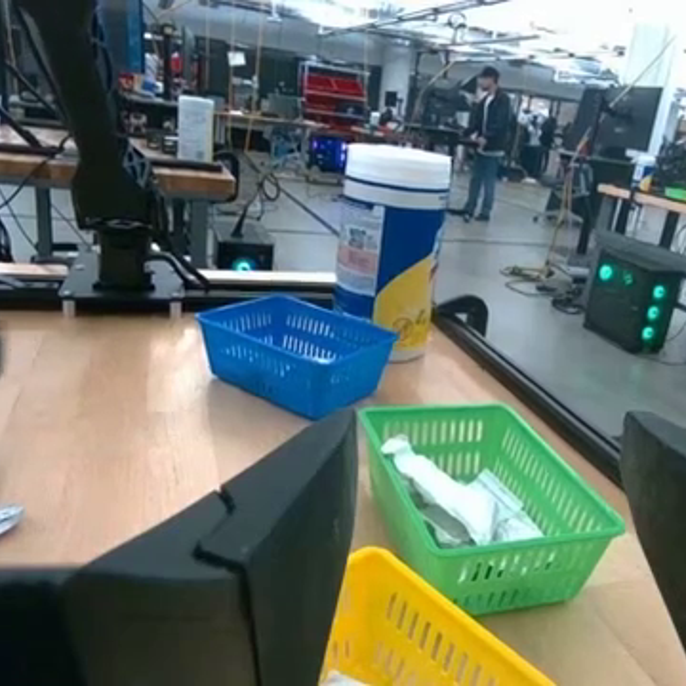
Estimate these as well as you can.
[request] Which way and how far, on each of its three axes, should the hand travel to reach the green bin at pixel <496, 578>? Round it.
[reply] 3 centimetres right, 18 centimetres down and 17 centimetres forward
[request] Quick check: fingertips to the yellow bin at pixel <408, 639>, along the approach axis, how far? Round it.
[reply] 11 centimetres
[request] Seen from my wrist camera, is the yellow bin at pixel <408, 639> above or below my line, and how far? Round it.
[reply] 16 centimetres down
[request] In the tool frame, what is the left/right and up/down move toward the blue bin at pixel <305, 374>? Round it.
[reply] 11 centimetres left and 15 centimetres down
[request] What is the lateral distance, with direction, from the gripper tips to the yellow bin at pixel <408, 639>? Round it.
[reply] 2 centimetres left
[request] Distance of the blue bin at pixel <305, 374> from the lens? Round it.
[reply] 51 centimetres
